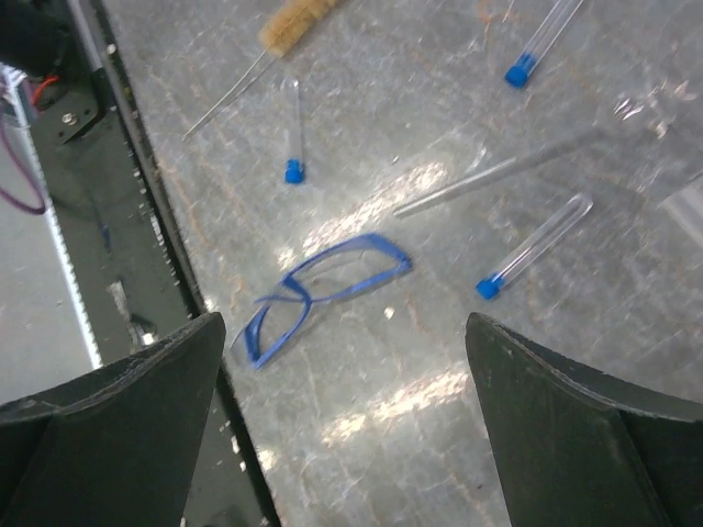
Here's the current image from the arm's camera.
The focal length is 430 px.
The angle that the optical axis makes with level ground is 69 deg.
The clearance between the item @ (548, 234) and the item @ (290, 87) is 6.1 in.
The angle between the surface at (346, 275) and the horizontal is 1 deg.
